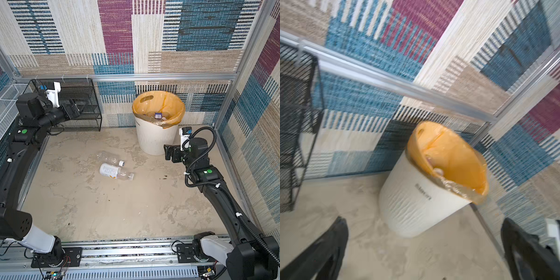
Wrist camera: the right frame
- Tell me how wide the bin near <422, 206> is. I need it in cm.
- It's about 21.9 centimetres across.
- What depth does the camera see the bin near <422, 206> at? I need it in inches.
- It's roughly 16.4 inches from the lens.
